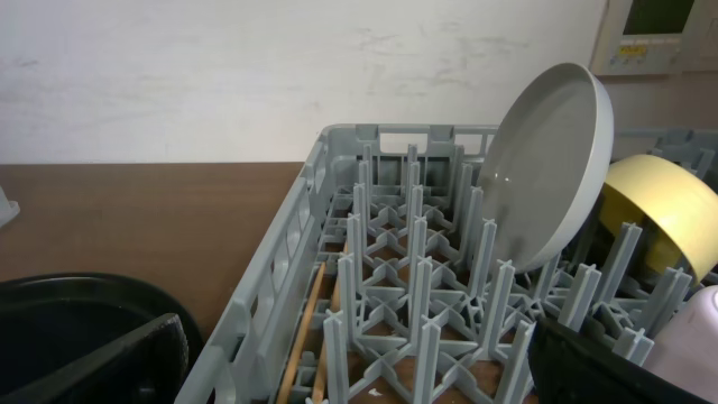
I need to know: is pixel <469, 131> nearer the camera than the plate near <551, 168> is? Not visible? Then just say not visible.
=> nope
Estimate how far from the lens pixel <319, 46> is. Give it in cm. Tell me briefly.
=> Maybe 56.0 cm.
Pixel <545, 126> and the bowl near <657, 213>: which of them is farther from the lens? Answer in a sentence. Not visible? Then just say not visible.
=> The farther one is pixel <545, 126>.
